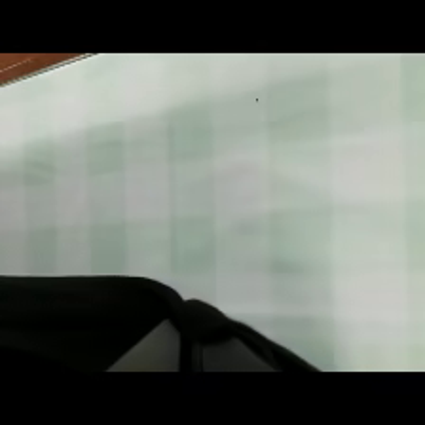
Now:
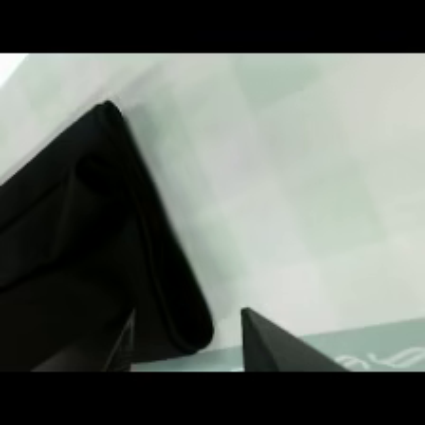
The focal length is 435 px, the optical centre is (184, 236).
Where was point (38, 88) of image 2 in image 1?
[270, 227]
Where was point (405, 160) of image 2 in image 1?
out of view
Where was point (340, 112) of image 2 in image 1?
out of view
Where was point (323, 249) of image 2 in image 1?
out of view
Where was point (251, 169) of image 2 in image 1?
out of view
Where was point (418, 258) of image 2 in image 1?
out of view
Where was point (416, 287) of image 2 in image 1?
out of view
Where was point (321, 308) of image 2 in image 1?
out of view
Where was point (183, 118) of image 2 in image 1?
out of view
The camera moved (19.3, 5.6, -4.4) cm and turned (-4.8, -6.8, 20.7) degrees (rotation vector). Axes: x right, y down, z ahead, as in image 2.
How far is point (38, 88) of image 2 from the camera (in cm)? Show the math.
Match in image 1: (270, 227)
Lens distortion: small
Without the rotation = (270, 227) rotated by (4.8, 6.8, -20.7) degrees = (309, 150)
Disparity in x = 309 − 38 = 271 px
Pixels from centre = 309 − 184 = 125 px
Depth = (focal length × move right − pixels from centre × move ahead) / disparity = (435 × 19.3 − 125 × (-4.4)) / 271 = (8395.5 − (-550)) / 271 = 8945.5 / 271 = 33.0 cm
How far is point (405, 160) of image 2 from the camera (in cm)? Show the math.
Match in image 1: out of view, so can't triangulate
Depth ≈ 20.1 cm
